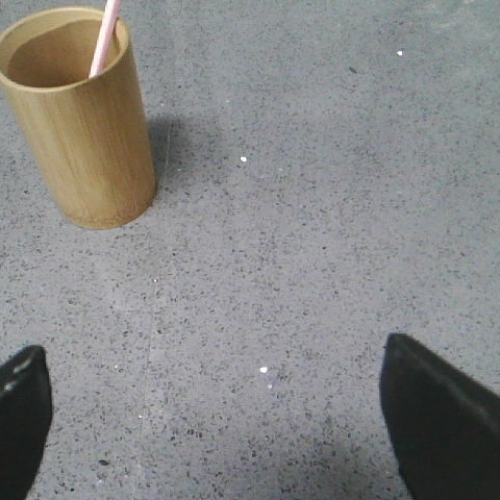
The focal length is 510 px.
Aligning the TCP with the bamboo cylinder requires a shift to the left.
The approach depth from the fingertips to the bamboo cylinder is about 203mm.
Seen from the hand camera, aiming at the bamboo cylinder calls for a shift up.
